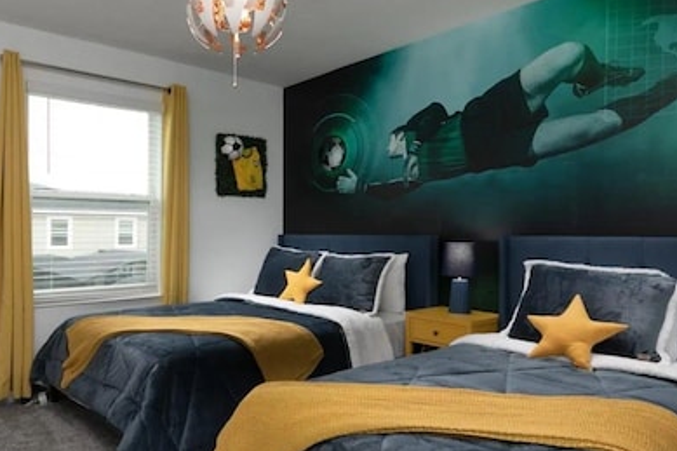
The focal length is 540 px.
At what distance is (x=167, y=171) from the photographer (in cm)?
404

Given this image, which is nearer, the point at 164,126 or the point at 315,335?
the point at 315,335

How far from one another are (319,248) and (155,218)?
4.38 feet

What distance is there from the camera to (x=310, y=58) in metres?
4.25

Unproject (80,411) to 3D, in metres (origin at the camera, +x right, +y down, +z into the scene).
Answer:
(-1.58, 1.14, 3.16)

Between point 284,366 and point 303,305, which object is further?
point 303,305

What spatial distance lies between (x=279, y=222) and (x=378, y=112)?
1.41 metres

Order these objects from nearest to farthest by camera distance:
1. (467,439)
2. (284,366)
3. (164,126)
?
(467,439), (284,366), (164,126)

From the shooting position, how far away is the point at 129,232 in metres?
4.01

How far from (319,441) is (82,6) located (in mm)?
2879

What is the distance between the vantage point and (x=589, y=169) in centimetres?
322

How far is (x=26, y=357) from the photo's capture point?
328 cm

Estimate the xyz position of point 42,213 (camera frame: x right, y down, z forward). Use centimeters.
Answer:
(-205, -8, 354)

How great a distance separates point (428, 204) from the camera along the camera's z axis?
156 inches

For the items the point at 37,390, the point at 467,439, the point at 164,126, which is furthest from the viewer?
the point at 164,126

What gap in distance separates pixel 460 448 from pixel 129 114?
3.45m

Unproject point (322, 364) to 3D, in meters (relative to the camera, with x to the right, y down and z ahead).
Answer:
(-0.10, 0.77, 3.03)

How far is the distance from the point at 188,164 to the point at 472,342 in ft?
8.41

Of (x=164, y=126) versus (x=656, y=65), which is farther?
(x=164, y=126)

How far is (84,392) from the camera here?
2750mm

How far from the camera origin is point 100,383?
2683mm

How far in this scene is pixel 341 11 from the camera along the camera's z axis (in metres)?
3.38

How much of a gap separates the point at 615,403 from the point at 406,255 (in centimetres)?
209
